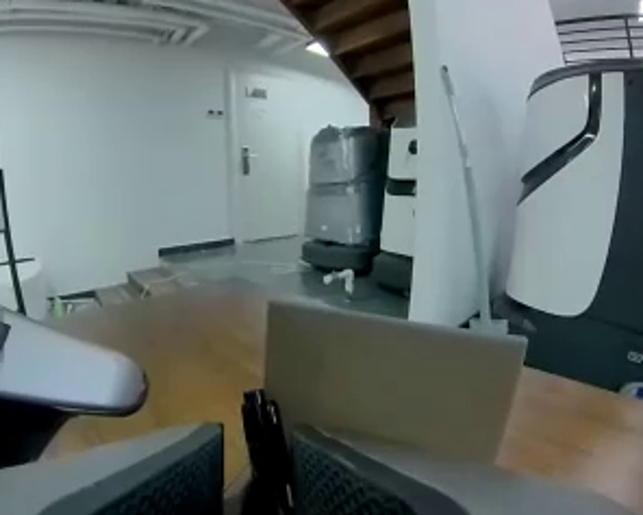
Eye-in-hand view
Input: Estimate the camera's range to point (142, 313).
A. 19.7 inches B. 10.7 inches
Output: A.
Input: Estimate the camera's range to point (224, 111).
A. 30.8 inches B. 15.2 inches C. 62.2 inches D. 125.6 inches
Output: D.
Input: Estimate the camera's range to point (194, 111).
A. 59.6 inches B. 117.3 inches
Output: B.
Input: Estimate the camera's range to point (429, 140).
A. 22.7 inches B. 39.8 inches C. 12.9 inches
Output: B.
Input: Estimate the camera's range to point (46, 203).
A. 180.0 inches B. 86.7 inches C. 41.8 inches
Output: B.
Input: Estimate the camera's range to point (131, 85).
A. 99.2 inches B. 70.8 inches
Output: A.
